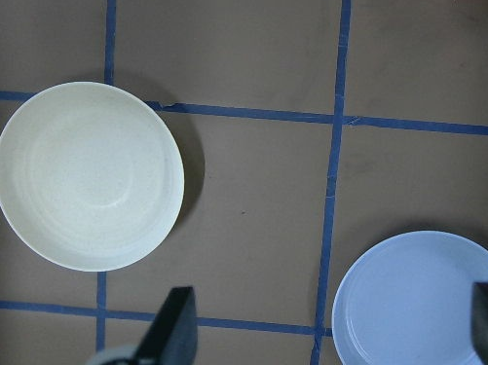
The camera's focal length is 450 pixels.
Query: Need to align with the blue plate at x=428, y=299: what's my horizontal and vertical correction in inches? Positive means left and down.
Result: (-5.2, +6.5)
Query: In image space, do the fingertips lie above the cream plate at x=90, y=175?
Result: no
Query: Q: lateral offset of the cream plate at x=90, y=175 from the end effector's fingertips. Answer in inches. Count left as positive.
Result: +9.3
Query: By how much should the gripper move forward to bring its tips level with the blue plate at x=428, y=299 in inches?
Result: 12.7
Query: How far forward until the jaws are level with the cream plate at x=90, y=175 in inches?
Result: 13.0
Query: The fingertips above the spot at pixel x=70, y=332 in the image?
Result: yes
